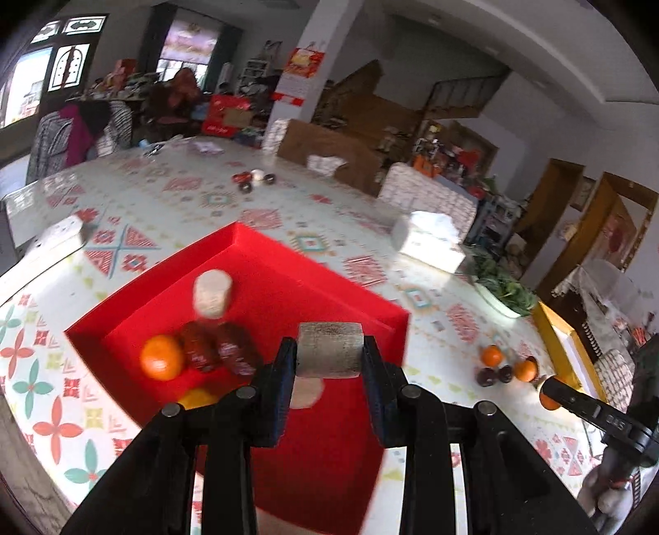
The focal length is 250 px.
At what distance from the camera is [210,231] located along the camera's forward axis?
31.5 cm

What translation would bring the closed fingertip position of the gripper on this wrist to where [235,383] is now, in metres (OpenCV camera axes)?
(-0.071, 0.046, 0.042)

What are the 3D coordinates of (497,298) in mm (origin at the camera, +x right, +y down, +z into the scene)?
(366, 46, 459)

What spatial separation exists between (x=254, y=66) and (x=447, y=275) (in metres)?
6.844

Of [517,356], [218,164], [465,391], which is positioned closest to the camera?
[465,391]

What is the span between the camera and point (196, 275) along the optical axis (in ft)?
0.790

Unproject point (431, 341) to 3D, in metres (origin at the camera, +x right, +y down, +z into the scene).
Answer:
(0.133, 0.083, 0.301)

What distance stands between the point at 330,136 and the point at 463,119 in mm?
4323

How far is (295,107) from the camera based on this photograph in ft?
7.034

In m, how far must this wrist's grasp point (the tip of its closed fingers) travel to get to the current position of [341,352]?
0.020

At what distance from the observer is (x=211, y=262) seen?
0.873 feet

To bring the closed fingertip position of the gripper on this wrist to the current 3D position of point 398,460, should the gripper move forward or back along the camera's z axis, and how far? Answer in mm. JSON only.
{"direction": "forward", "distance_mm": 34}

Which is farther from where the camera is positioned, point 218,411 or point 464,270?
point 464,270

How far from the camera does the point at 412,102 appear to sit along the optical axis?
3.647 m

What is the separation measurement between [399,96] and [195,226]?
4.918 metres

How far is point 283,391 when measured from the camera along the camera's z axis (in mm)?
82

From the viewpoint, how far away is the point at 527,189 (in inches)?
118.93

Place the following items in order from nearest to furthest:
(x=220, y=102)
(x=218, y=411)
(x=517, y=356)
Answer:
(x=218, y=411) → (x=517, y=356) → (x=220, y=102)

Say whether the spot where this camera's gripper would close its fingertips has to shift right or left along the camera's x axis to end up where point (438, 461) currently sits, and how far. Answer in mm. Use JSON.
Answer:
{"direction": "right", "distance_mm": 27}

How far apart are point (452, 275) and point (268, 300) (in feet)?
1.319

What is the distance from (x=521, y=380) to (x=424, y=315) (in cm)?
20.2

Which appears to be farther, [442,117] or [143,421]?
[442,117]

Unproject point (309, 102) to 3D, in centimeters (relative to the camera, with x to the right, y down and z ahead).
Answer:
(-20.5, -184.2, 219.6)

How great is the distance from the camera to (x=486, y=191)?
241.2cm

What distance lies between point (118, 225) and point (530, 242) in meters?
4.041

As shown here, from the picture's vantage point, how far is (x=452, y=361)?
284mm

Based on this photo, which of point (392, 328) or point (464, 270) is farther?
point (464, 270)
